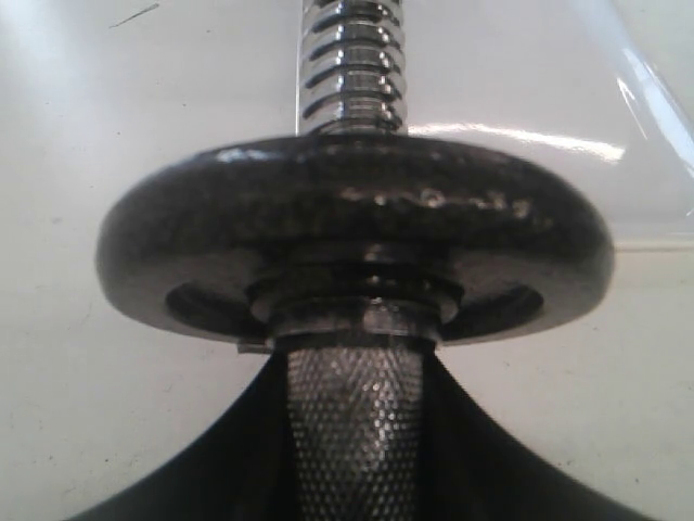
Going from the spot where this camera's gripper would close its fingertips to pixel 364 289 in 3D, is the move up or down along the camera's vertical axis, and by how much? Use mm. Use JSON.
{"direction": "up", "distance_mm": 24}

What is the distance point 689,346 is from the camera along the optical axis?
0.188m

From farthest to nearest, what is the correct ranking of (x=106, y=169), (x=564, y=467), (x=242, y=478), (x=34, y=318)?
(x=106, y=169) → (x=34, y=318) → (x=564, y=467) → (x=242, y=478)

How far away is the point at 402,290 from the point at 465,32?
28.1cm

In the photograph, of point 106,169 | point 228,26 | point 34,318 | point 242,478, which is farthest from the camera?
point 228,26

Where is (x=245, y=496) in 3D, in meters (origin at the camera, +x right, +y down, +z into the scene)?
(-0.012, 0.030, 0.063)

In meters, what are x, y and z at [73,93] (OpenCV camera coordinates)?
(-0.145, -0.076, 0.288)

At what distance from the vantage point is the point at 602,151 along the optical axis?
0.251m

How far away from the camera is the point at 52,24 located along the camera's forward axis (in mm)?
334

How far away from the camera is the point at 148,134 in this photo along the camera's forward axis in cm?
26.5

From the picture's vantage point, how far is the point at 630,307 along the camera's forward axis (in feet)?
0.650

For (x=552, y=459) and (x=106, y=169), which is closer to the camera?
(x=552, y=459)

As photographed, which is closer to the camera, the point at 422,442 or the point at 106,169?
the point at 422,442

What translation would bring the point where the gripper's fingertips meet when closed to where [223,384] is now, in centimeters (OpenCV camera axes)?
(-4.3, 1.8, 6.2)

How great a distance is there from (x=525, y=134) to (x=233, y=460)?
228 mm

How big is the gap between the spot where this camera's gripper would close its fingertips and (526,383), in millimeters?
87

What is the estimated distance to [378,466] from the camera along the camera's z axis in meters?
0.077

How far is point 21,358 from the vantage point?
19.0 cm

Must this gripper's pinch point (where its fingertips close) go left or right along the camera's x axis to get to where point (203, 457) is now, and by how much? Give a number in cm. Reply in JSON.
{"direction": "left", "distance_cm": 2.1}

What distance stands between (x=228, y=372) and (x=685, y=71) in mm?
280

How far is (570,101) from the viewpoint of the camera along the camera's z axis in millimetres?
274

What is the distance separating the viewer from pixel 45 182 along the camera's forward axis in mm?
245

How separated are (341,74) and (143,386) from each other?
138mm

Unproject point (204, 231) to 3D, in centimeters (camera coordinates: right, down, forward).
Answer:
(-1.6, -0.1, 6.0)

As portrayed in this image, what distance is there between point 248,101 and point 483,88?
12.4 centimetres
